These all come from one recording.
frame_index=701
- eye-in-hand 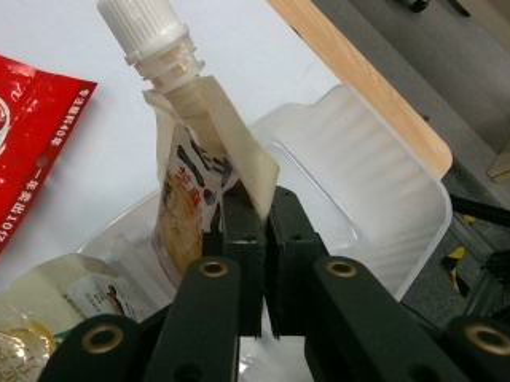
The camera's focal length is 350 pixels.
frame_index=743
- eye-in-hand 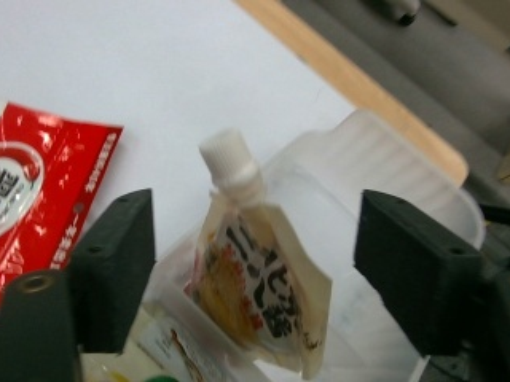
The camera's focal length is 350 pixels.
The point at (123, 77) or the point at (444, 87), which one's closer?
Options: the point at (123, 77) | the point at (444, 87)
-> the point at (123, 77)
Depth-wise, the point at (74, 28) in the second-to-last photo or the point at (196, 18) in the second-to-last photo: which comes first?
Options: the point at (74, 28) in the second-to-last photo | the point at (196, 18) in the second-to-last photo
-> the point at (74, 28) in the second-to-last photo
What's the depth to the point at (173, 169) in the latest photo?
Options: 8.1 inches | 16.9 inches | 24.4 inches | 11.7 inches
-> 11.7 inches
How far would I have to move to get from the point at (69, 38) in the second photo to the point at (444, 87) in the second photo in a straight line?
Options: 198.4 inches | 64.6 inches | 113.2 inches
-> 64.6 inches
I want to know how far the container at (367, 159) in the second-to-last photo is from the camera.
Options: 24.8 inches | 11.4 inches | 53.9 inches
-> 11.4 inches
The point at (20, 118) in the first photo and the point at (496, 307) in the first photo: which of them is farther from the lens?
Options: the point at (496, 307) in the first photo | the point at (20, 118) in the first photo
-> the point at (496, 307) in the first photo
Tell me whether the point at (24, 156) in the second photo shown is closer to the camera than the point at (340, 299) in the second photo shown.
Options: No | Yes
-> Yes
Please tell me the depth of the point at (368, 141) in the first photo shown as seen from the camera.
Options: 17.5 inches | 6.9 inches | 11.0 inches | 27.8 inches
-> 11.0 inches
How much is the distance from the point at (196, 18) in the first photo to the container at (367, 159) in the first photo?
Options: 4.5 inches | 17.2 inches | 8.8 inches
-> 8.8 inches
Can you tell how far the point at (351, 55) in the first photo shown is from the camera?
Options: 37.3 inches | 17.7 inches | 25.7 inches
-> 17.7 inches
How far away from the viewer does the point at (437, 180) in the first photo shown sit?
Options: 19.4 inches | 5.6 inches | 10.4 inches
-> 10.4 inches
